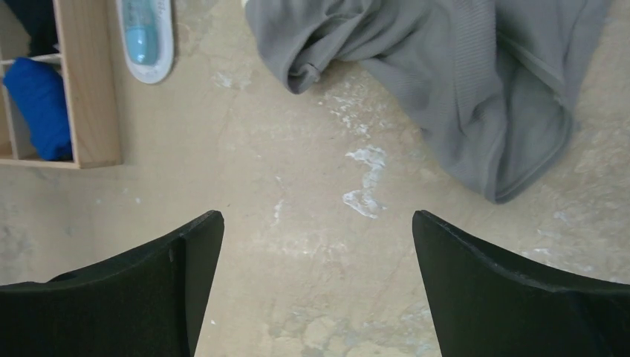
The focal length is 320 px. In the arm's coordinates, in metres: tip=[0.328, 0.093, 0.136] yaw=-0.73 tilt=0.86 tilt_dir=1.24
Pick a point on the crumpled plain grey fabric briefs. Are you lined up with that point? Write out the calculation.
Crumpled plain grey fabric briefs: pixel (475, 82)
Where the gripper would land if lowered vertically: (383, 185)
Offset right in the picture ≈ 0.065 m
Offset up in the picture ≈ 0.069 m
Picture right, in the arm's axes = (cos(yaw), sin(yaw)) = (cos(-0.73), sin(-0.73)) = (0.745, -0.667)
Picture up, in the arm's axes = (-sin(yaw), cos(yaw)) = (0.667, 0.745)
Move = offset right × picture right + offset up × picture up = 0.065 × (0.745, -0.667) + 0.069 × (0.667, 0.745) = (0.094, 0.008) m
New position = tip + move = (0.328, 0.093) + (0.094, 0.008) = (0.422, 0.101) m
Length of the move = √(0.094² + 0.008²) = 0.094 m
Lined up (within 0.02 m)? 0.094 ≥ 0.02, so no
